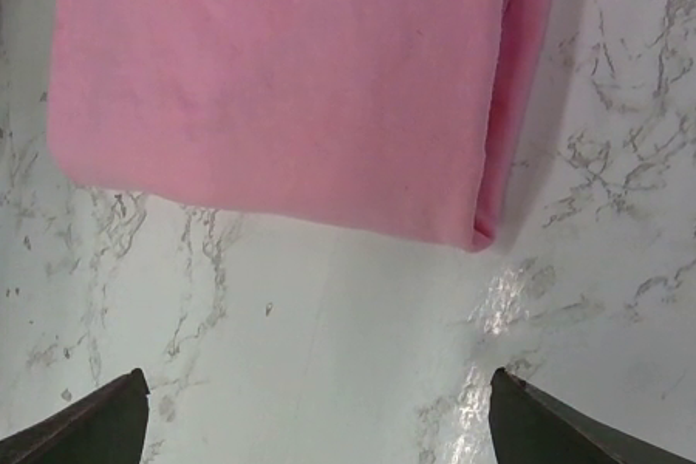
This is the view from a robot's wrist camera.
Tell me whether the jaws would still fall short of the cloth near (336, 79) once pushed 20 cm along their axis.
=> No.
